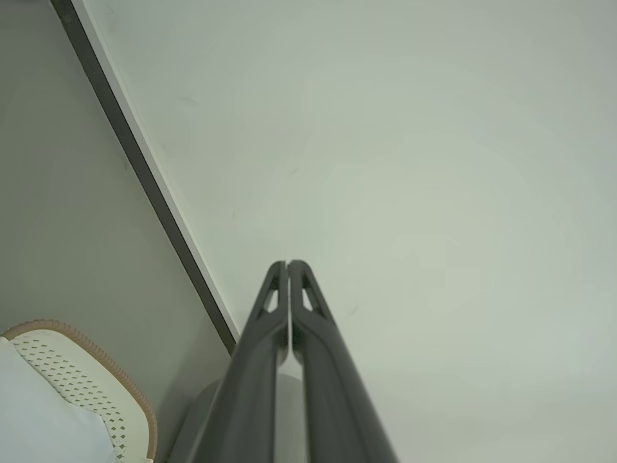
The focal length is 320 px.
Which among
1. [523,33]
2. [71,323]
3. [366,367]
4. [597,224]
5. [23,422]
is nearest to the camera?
[23,422]

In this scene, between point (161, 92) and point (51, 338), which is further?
point (161, 92)

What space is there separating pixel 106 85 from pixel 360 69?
52.8 centimetres

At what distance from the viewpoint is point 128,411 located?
438 millimetres

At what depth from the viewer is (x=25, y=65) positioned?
19.37 inches

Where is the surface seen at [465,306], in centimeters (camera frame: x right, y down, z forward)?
(41.1, 19.7, 84.6)

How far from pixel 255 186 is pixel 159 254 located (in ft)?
0.987

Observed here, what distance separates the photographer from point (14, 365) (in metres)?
0.353

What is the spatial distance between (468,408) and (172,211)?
43.62 inches

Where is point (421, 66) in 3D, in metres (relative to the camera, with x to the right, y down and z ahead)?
(0.208, -0.305, 0.605)

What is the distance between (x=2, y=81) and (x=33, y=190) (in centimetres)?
17.8

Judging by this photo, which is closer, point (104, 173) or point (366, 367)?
point (104, 173)

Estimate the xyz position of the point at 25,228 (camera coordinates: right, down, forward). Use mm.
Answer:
(-445, -6, 446)

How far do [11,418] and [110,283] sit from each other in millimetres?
295

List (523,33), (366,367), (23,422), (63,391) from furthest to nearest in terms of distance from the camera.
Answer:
(366,367)
(523,33)
(63,391)
(23,422)

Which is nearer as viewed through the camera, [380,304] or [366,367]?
[380,304]

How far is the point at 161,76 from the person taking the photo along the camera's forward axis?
629mm

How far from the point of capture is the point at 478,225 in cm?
74.2

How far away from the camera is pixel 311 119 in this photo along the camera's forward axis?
0.657 metres

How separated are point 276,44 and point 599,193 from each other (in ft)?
2.397

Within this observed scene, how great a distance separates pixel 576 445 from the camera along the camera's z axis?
1.093 m

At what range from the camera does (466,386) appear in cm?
99.0

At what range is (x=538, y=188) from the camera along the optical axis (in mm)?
695
